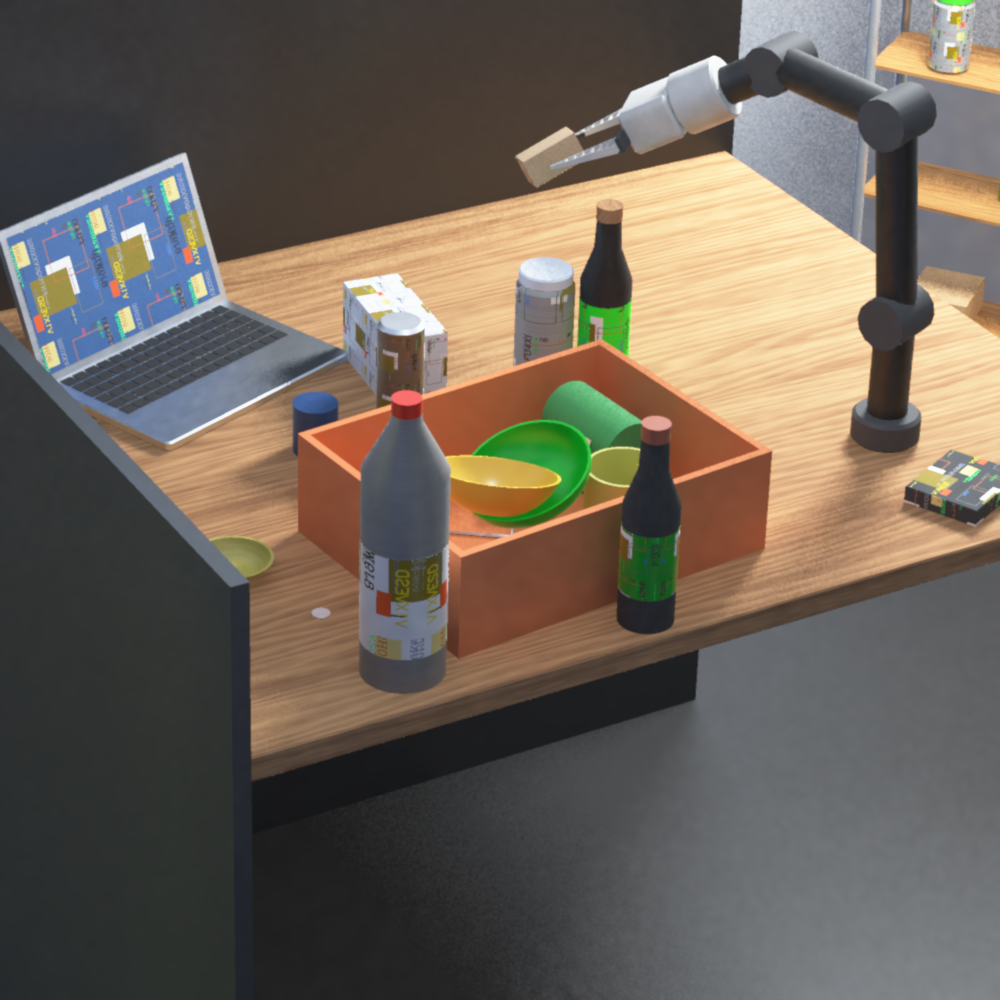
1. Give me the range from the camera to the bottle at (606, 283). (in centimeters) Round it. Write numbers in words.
three hundred ninety-three centimetres
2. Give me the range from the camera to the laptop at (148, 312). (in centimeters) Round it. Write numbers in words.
four hundred eight centimetres
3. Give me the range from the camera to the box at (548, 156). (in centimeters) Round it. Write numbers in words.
four hundred seven centimetres
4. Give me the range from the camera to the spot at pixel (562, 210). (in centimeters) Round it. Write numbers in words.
four hundred forty-three centimetres
